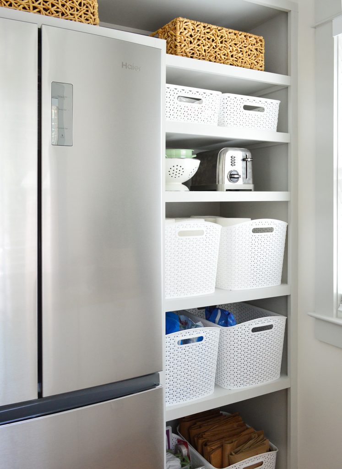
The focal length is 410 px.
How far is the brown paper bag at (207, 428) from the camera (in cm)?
177.4
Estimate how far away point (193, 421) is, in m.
1.858
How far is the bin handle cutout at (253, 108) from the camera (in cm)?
172.5
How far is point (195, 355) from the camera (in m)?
1.454
